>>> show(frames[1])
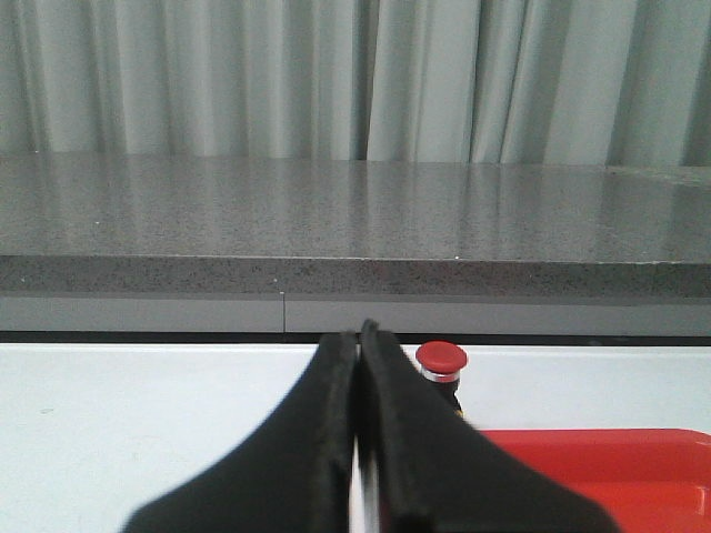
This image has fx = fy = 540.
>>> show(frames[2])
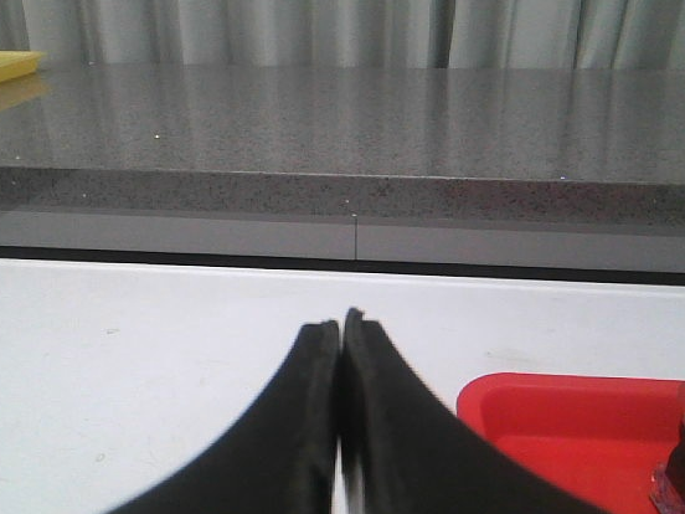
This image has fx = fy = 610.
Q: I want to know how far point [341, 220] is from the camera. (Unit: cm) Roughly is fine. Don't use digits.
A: Fifty-six centimetres.
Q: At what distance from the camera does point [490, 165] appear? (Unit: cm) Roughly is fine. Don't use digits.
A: Fifty-five centimetres.
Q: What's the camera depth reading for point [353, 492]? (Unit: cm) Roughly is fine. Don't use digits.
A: Ten centimetres.
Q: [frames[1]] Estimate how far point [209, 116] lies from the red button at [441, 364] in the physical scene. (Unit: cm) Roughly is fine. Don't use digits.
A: Eighty centimetres.
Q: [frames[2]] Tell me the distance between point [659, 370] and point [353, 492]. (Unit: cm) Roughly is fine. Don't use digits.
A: Forty-one centimetres.
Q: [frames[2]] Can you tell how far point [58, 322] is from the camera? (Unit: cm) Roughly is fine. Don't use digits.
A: Fifty centimetres.
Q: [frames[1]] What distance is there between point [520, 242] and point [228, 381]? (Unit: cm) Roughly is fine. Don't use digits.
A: Thirty-four centimetres.
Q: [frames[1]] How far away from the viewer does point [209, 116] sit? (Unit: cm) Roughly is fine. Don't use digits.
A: One hundred four centimetres.
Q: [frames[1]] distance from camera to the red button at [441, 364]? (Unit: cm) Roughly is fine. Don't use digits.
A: Forty centimetres.
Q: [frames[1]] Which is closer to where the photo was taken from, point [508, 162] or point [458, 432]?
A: Point [458, 432].
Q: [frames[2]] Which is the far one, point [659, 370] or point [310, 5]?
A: Point [310, 5].
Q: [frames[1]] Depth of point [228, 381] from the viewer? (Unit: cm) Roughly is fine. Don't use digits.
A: Fifty centimetres.
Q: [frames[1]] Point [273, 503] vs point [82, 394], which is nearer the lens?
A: Point [273, 503].
